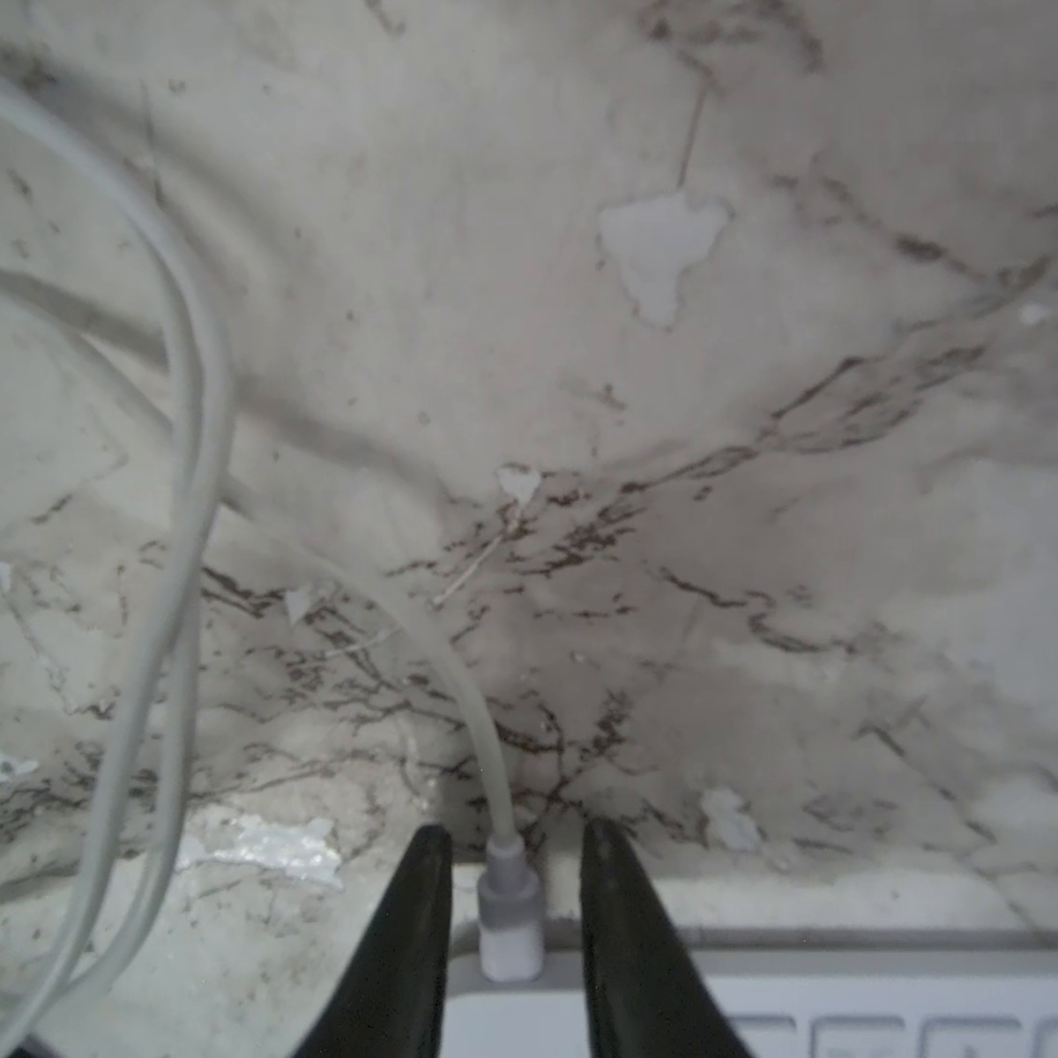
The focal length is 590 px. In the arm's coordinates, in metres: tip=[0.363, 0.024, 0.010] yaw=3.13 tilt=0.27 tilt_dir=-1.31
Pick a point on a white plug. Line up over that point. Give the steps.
White plug: pixel (510, 926)
Spot straight below the gripper: (503, 862)
Error right in the image ~ 0.002 m
Error up in the image ~ -0.008 m
Image right, in the arm's axes = (cos(yaw), sin(yaw)) = (cos(3.13), sin(3.13)) = (-1.000, 0.012)
Image up, in the arm's axes = (-sin(yaw), cos(yaw)) = (-0.012, -1.000)
Move = error right * image right + error up * image up = 0.002 * (-1.000, 0.012) + (-0.008) * (-0.012, -1.000) = (-0.002, 0.008) m
Target = tip + move = (0.363, 0.024) + (-0.002, 0.008) = (0.361, 0.032) m
Distance to move = sqrt((-0.002)**2 + 0.008**2) = 0.008 m
Lined up before the move (within 0.02 m)? 0.008 < 0.02, so yes
